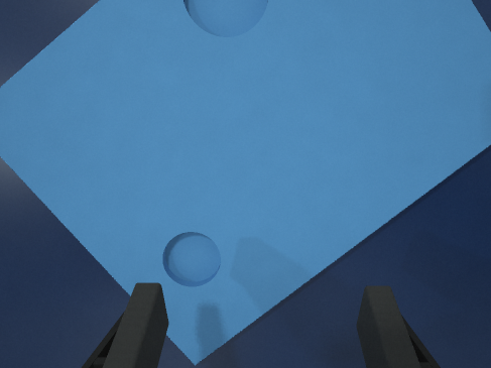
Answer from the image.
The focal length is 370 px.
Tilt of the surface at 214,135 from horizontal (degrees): 0
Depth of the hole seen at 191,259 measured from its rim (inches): 0.2
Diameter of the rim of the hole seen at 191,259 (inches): 1.0
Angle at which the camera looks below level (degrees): 81
